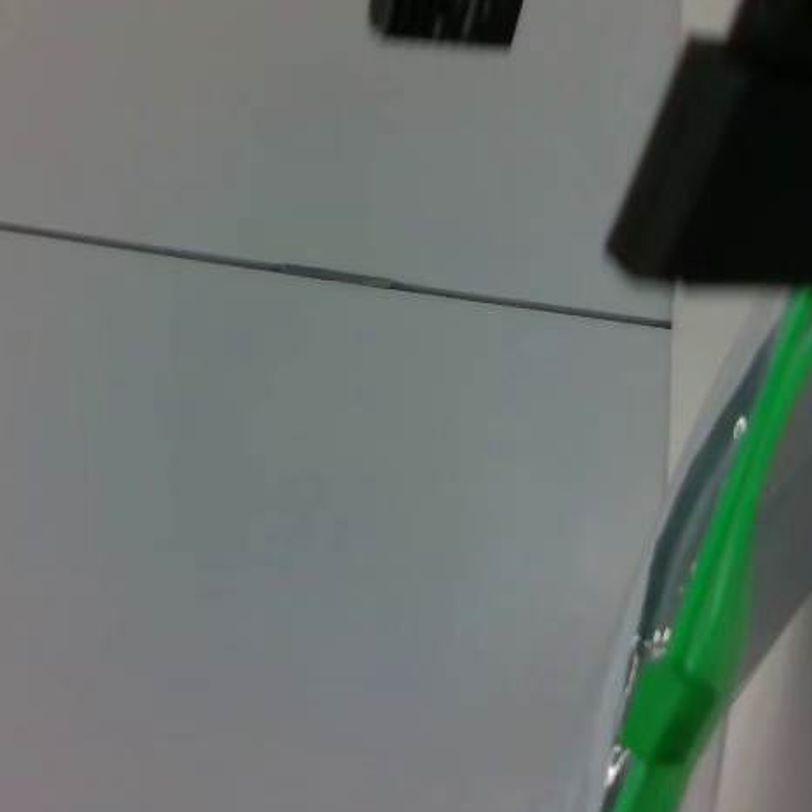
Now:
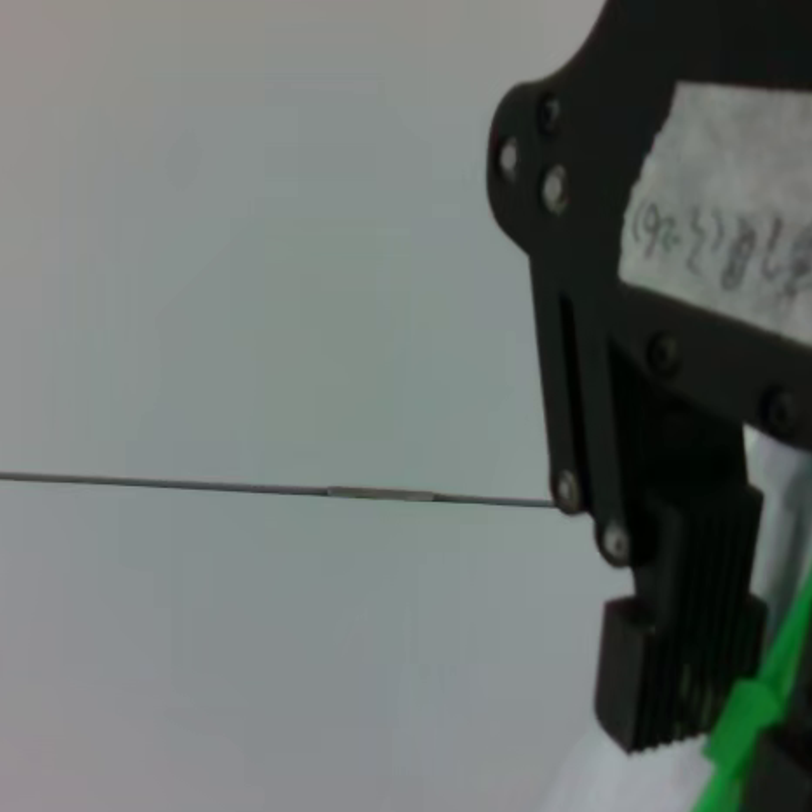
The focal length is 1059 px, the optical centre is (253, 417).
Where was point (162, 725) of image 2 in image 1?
[90, 495]
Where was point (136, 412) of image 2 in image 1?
[85, 165]
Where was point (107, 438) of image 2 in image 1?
[51, 190]
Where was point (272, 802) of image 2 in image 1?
[196, 577]
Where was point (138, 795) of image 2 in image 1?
[61, 562]
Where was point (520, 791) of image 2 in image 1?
[442, 583]
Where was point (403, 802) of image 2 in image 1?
[326, 586]
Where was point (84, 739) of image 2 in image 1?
[9, 503]
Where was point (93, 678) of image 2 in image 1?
[21, 443]
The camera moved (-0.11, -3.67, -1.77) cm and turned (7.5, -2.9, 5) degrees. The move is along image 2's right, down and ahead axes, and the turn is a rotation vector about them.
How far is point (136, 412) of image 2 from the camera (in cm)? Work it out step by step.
In image 1: (85, 165)
Lens distortion: small
Without the rotation = (85, 165) rotated by (-7.5, 2.9, -5) degrees = (128, 322)
Shift in y = 322 − 412 = -90 px
Pixels from centre = 322 − 417 = -95 px
Depth = (focal length × move down − pixels from centre × move ahead) / shift = (1059 × (-3.67) − (-95) × (-1.77)) / (-90) = (-3886.53 − 168.15) / (-90) = -4054.68 / (-90) = 45.1 cm
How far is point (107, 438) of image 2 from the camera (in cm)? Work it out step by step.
In image 1: (51, 190)
Lens distortion: small
Without the rotation = (51, 190) rotated by (-7.5, 2.9, -5) degrees = (97, 349)
Shift in y = 349 − 438 = -89 px
Pixels from centre = 349 − 417 = -68 px
Depth = (focal length × move down − pixels from centre × move ahead) / shift = (1059 × (-3.67) − (-68) × (-1.77)) / (-89) = (-3886.53 − 120.36) / (-89) = -4006.89 / (-89) = 45.0 cm
